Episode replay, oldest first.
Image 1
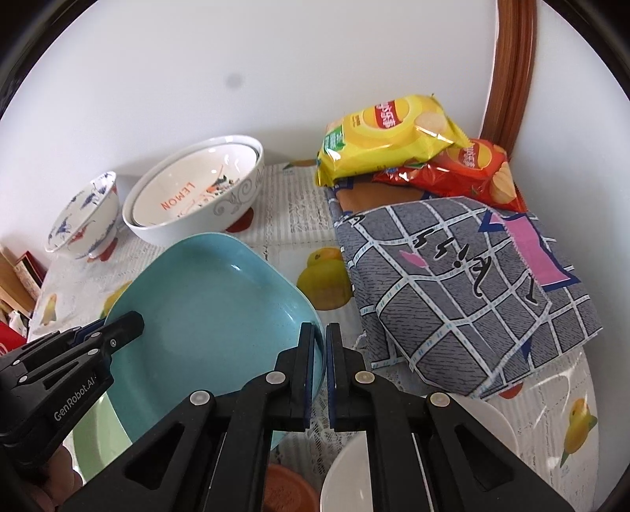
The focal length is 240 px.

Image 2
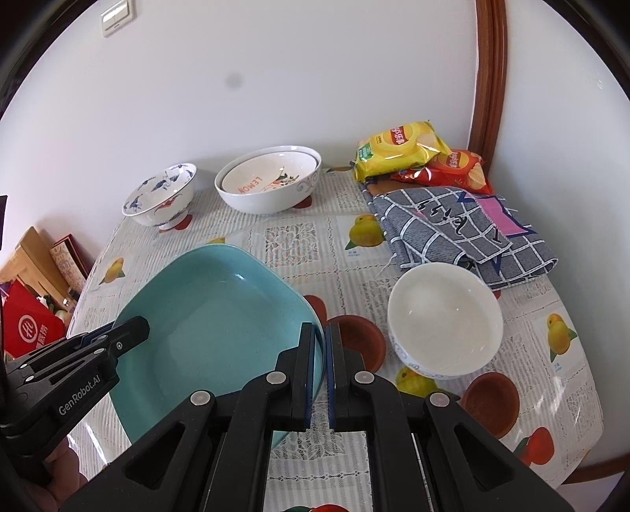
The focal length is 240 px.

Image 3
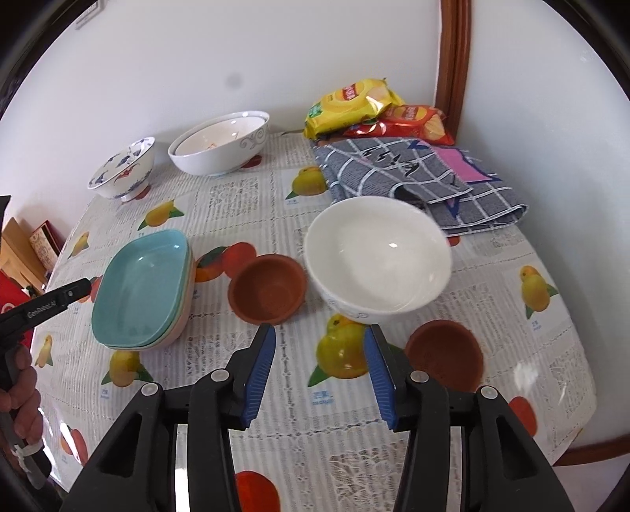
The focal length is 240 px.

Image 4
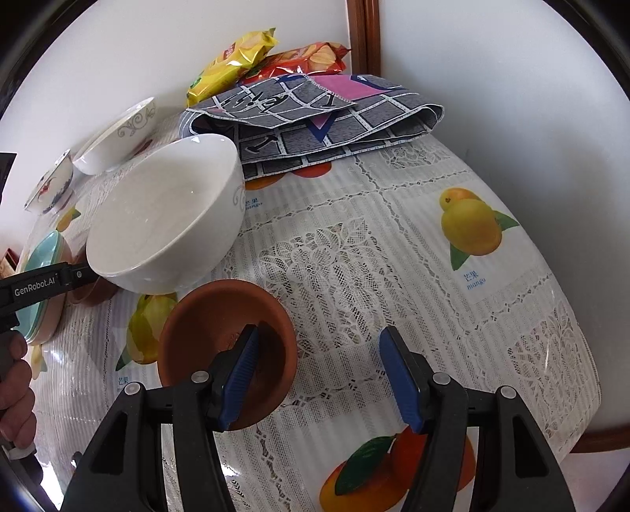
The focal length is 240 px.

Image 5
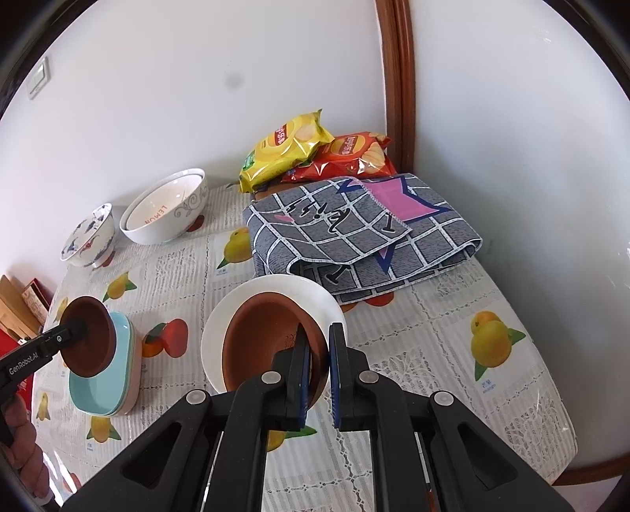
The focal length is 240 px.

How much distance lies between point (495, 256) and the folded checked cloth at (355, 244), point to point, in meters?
That's roughly 0.305 metres.
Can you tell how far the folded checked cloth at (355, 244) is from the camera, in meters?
Approximately 0.270 metres.
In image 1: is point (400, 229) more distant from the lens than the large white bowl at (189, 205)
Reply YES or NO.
NO
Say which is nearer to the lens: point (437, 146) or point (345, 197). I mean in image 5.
The nearer one is point (345, 197).
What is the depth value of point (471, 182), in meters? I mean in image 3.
That's 0.281 metres.
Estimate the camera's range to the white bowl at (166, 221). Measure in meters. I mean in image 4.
That's 0.160 metres.
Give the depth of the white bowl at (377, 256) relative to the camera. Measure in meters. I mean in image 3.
0.232 metres from the camera.
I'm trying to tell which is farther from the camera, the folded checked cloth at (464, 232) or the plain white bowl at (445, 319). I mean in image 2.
The folded checked cloth is further.
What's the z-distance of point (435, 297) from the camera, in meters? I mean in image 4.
Approximately 0.131 metres.
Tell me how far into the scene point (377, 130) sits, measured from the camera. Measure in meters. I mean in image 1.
Around 0.242 metres.
